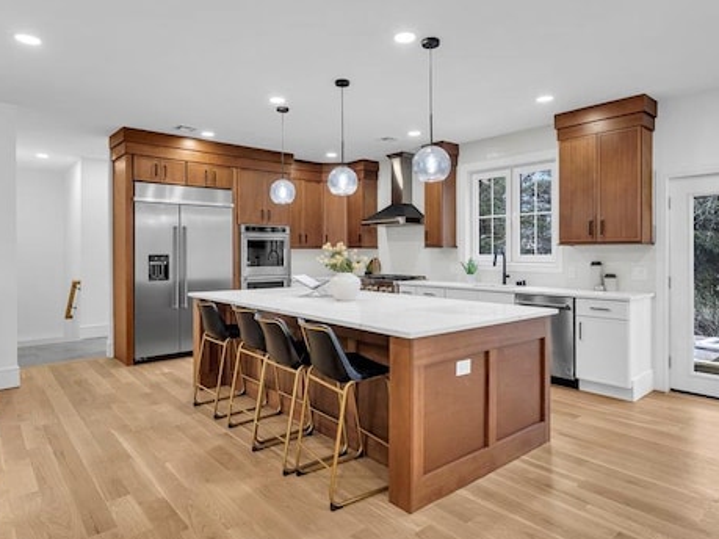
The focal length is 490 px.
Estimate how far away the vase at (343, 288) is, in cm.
376.4
